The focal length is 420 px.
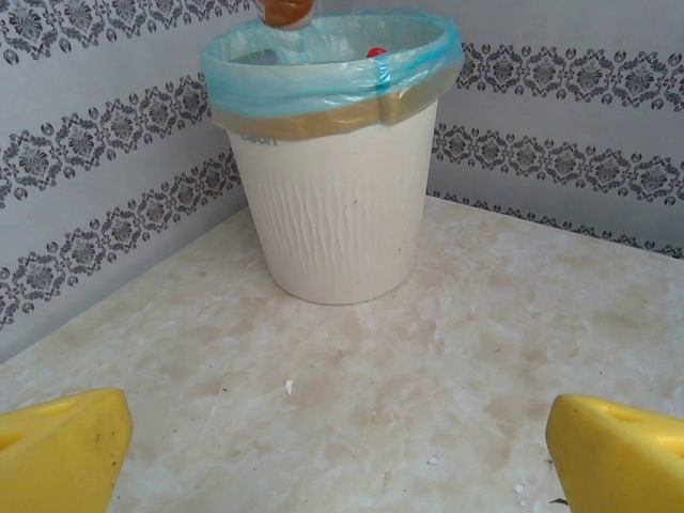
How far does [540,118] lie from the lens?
0.646m

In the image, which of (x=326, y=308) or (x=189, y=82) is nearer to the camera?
(x=326, y=308)

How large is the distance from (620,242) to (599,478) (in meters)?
0.730

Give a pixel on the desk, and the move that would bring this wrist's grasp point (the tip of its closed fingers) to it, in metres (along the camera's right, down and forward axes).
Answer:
(460,352), offset (0.140, 0.070, 0.379)

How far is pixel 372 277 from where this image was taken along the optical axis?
0.525 metres

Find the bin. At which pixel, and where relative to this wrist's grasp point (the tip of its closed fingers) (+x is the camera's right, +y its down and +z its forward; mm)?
(336,214), offset (1, -83, 360)

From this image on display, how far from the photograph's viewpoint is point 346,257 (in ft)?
1.624

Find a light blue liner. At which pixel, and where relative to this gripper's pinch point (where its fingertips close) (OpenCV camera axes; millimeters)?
(320, 79), offset (-13, -189, 266)

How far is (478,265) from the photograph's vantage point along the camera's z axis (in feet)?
1.941

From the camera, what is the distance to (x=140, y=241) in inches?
25.02

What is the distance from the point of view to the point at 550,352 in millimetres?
463

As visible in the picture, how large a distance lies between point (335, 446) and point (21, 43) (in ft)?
1.746

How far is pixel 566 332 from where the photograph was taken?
1.583ft

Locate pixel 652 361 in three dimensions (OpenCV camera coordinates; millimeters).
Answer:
(338, 108, 442)

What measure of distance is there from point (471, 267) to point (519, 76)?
0.305m

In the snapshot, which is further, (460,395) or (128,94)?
(128,94)

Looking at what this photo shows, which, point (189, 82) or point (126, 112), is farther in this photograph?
point (189, 82)

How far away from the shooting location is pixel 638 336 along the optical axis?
1.542ft

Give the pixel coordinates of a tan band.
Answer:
[320,121]

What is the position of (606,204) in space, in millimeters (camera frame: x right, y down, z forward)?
(429, -87, 658)

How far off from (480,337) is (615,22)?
441mm
